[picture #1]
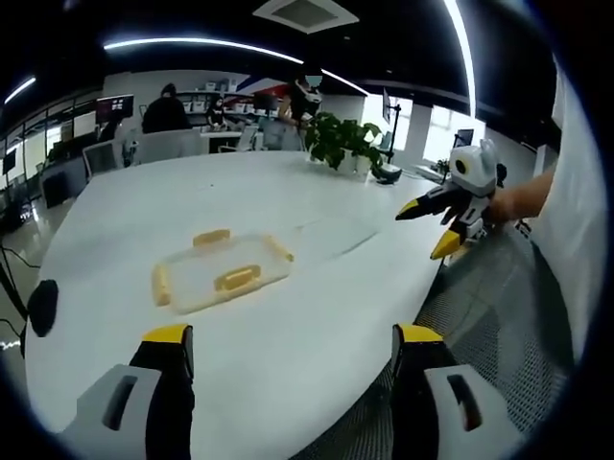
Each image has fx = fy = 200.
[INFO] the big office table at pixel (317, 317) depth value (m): 0.221
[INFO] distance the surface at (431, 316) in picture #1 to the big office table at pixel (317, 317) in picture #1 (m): 0.181
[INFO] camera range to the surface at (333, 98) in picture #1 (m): 5.453
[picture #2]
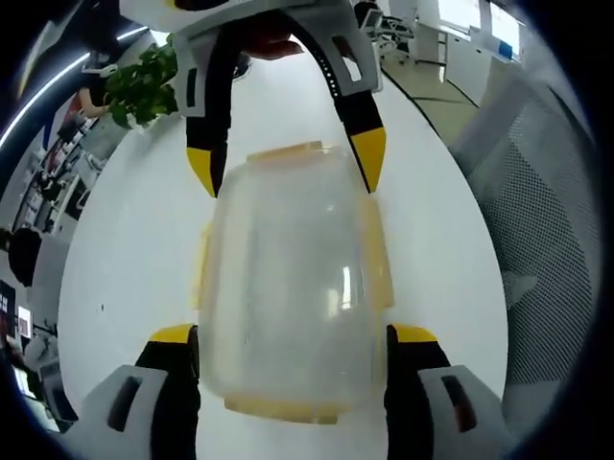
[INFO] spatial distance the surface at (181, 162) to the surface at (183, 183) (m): 0.074
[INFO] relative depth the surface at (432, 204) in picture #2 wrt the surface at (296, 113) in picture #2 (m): -0.124
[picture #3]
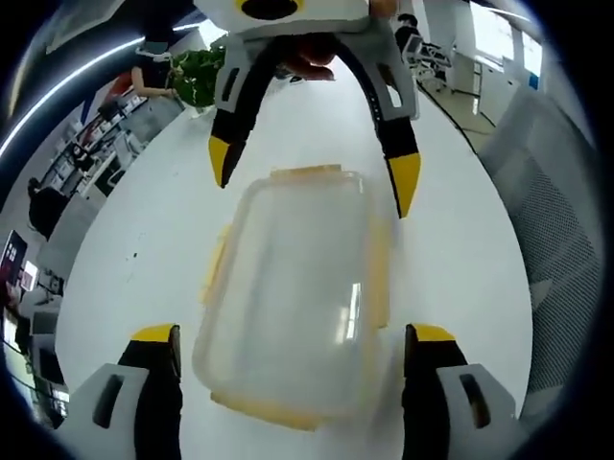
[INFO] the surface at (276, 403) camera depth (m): 0.123
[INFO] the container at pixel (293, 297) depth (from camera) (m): 0.178
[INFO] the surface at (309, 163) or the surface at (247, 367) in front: surface at (247, 367)
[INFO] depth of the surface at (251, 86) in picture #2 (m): 0.427
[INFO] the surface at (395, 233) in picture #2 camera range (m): 0.176
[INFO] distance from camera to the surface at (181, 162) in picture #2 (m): 0.330
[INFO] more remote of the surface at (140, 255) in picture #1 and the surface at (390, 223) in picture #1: surface at (390, 223) in picture #1
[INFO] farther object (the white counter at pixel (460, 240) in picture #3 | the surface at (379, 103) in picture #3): white counter at pixel (460, 240) in picture #3
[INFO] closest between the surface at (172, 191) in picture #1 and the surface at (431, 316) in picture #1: surface at (431, 316) in picture #1
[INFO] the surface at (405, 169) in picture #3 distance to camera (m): 0.114
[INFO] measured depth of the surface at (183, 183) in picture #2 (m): 0.294
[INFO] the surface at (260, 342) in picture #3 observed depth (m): 0.158
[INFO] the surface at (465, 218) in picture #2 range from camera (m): 0.161
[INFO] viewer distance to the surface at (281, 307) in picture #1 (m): 0.228
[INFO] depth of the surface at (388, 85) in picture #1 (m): 4.157
